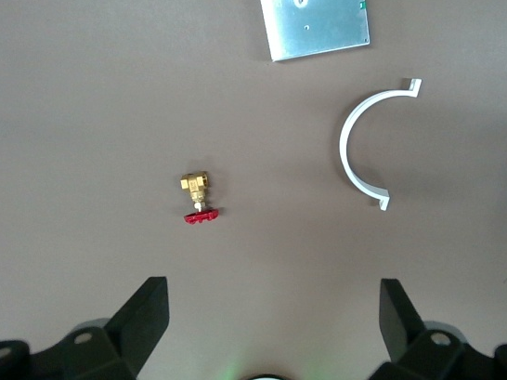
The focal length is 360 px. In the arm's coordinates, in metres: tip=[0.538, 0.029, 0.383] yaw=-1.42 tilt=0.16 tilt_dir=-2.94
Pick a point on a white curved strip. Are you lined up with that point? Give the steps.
White curved strip: pixel (377, 192)
Spot straight below the gripper: (286, 138)
Error right in the image ~ 0.136 m
Error up in the image ~ -0.084 m
Image right, in the arm's axes = (cos(yaw), sin(yaw)) = (cos(-1.42), sin(-1.42)) = (0.150, -0.989)
Image up, in the arm's axes = (-sin(yaw), cos(yaw)) = (0.989, 0.150)
Move = error right * image right + error up * image up = 0.136 * (0.150, -0.989) + (-0.084) * (0.989, 0.150) = (-0.063, -0.147) m
Target = tip + move = (0.538, 0.029) + (-0.063, -0.147) = (0.475, -0.118) m
Length of the move = sqrt((-0.063)**2 + (-0.147)**2) = 0.160 m
Lined up (within 0.02 m)? 0.160 >= 0.02, so no
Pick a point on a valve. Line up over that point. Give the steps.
Valve: pixel (195, 183)
Spot straight below the gripper: (286, 138)
Error right in the image ~ -0.138 m
Error up in the image ~ -0.062 m
Image right, in the arm's axes = (cos(yaw), sin(yaw)) = (cos(-1.42), sin(-1.42)) = (0.150, -0.989)
Image up, in the arm's axes = (-sin(yaw), cos(yaw)) = (0.989, 0.150)
Move = error right * image right + error up * image up = -0.138 * (0.150, -0.989) + (-0.062) * (0.989, 0.150) = (-0.082, 0.127) m
Target = tip + move = (0.538, 0.029) + (-0.082, 0.127) = (0.456, 0.156) m
Length of the move = sqrt((-0.082)**2 + 0.127**2) = 0.151 m
Lined up already (within 0.02 m)? 0.151 >= 0.02, so no
